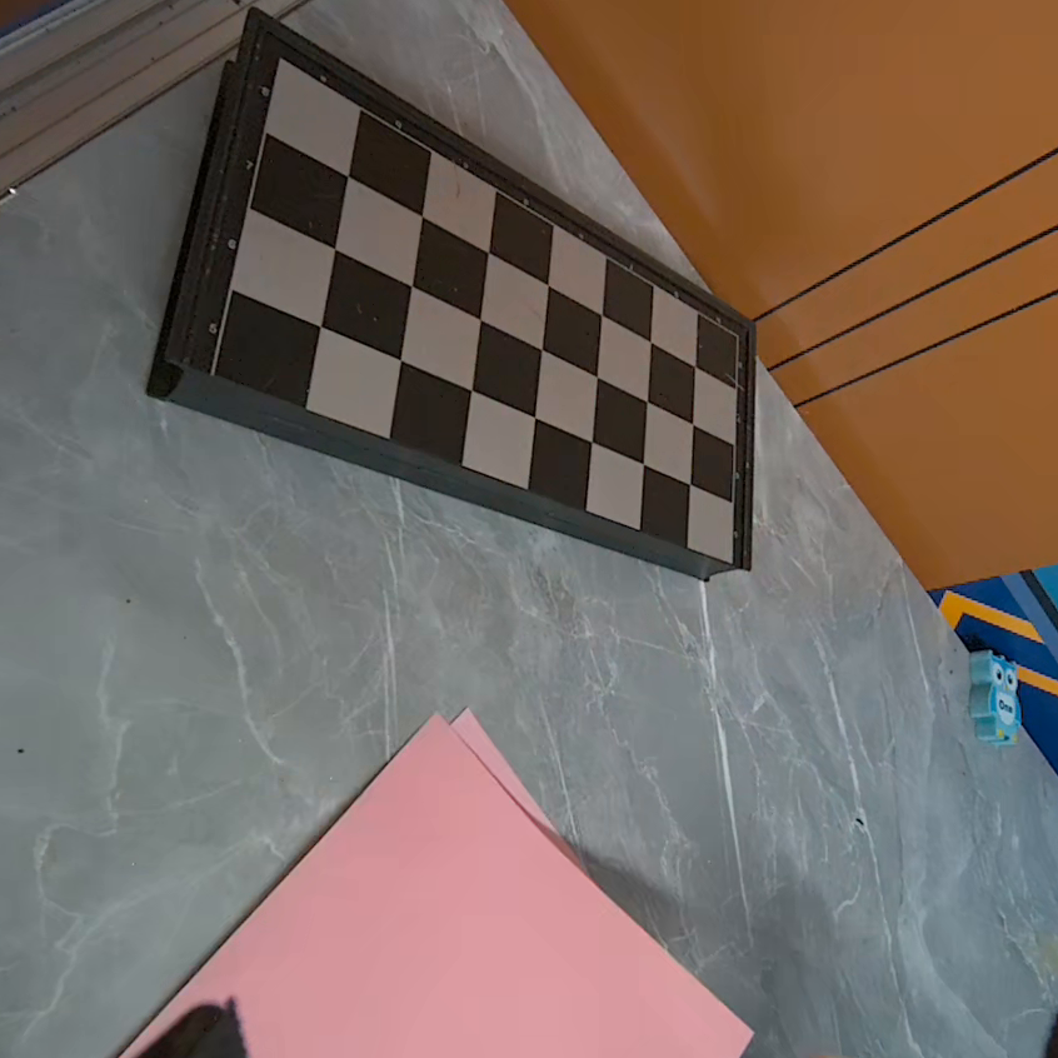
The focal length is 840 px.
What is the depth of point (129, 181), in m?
0.342
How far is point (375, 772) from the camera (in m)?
0.371
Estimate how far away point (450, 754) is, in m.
0.395
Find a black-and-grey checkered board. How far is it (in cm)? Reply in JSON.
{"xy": [480, 314], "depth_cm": 40.2}
